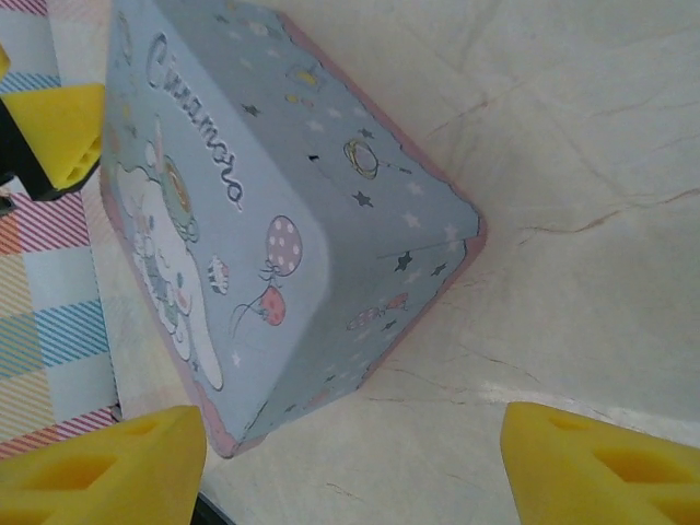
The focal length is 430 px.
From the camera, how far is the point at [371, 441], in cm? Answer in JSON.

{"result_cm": 22.0}

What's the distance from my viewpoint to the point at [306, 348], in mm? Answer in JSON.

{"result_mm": 127}

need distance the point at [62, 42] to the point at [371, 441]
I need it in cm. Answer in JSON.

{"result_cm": 62.7}

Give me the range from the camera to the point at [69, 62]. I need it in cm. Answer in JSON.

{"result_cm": 54.3}

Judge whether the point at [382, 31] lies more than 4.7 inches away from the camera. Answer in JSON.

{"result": true}

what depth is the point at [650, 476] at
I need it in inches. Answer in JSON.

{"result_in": 2.7}

